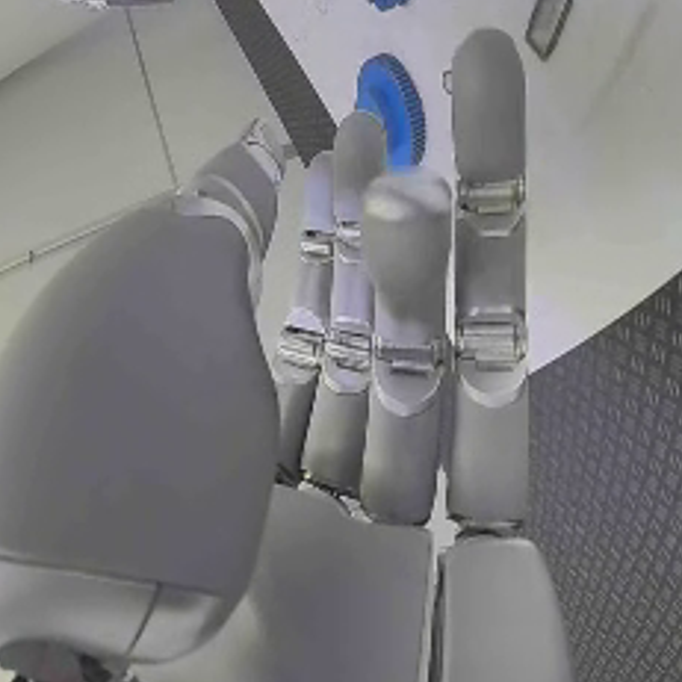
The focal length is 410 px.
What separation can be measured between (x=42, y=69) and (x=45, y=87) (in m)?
0.105

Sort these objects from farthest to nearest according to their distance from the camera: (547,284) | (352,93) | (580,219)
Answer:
(352,93), (547,284), (580,219)

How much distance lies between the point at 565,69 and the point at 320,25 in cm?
21.8

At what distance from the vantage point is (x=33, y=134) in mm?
1057

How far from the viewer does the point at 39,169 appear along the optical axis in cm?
102.9

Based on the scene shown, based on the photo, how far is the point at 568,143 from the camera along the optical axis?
13.1 cm

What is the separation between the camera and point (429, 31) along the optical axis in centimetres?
16.9

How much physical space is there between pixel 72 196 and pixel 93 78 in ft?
1.468

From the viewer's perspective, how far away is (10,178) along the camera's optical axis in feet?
3.292

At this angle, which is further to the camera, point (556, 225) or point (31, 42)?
point (31, 42)

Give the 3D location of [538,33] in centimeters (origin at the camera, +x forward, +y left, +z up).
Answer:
(11.6, -7.3, 7.8)

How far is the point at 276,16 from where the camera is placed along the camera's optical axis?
0.338m

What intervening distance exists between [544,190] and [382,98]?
10.4cm

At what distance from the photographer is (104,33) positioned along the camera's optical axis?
1208 millimetres

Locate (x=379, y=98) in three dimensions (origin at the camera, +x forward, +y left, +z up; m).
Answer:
(0.214, -0.026, 0.108)

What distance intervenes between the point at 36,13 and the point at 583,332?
152.6 centimetres

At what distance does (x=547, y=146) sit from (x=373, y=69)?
113 mm

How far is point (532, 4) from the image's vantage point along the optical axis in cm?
11.3

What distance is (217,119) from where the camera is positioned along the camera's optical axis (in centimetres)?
117.1

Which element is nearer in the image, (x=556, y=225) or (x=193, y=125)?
(x=556, y=225)

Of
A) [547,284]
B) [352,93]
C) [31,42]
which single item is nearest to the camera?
[547,284]

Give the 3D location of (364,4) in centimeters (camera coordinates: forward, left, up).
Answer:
(20.5, -2.3, 15.6)

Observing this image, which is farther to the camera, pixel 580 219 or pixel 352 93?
pixel 352 93
